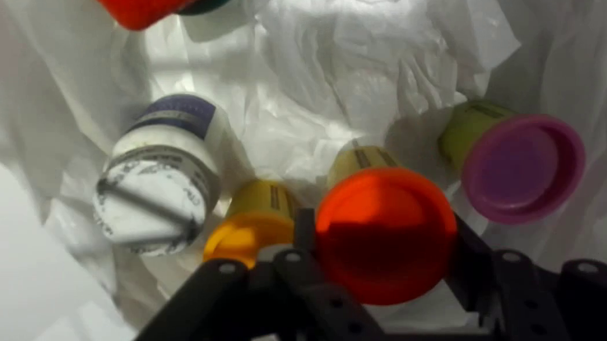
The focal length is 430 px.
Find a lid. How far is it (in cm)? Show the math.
Location: (386, 232)
Edge pixels: (315, 236), (455, 236)
Size in pixels = 455 − 315 = 140 px
Physical size ≈ 4.8 cm
Distance from the camera = focal length × physical size ÷ size in pixels = 430 × 4.8 ÷ 140 = 14.7 cm
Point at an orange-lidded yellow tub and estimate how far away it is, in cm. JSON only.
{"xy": [253, 221], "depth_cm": 19.1}
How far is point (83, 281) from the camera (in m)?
0.27
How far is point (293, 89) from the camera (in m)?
0.21
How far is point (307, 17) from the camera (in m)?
0.19
